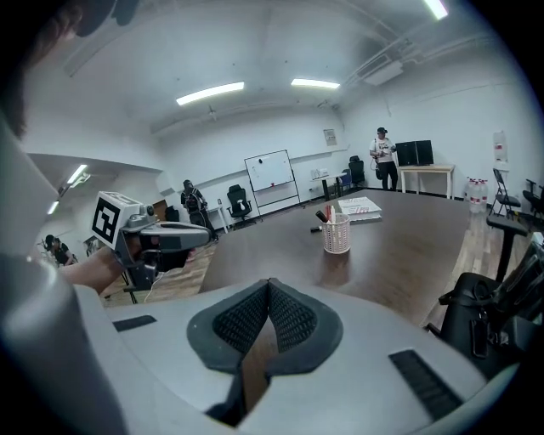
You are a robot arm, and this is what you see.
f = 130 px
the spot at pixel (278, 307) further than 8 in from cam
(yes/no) No.
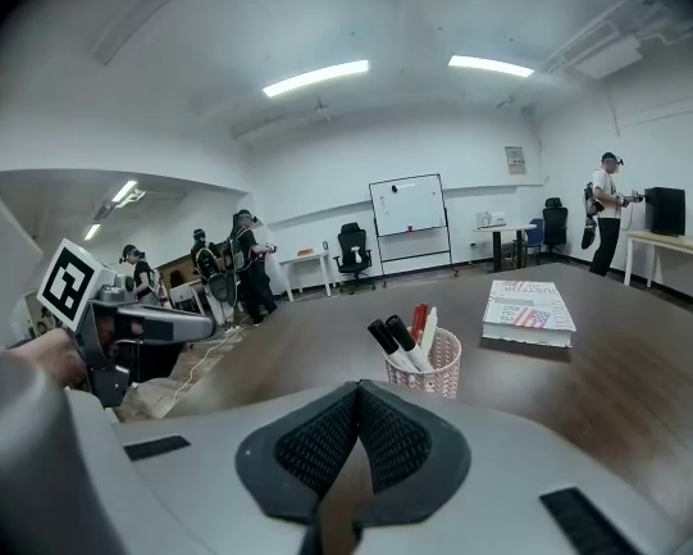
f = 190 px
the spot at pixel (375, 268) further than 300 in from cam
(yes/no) No.
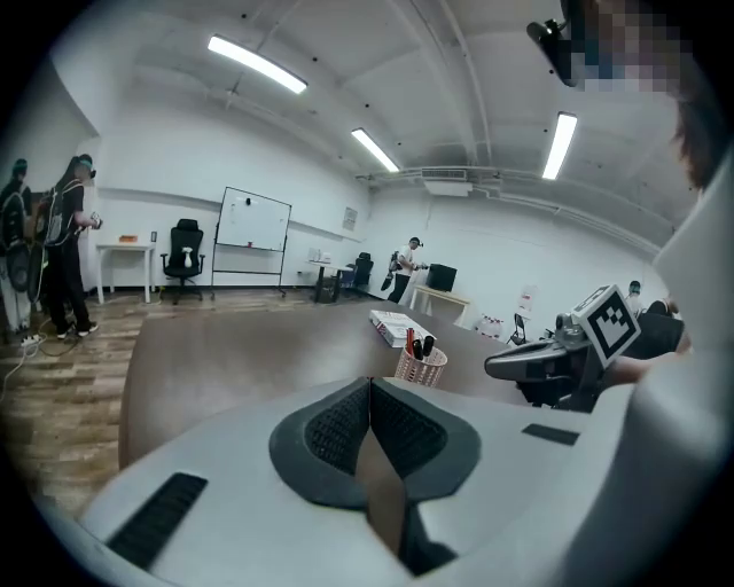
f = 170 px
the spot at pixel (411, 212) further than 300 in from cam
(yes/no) No.
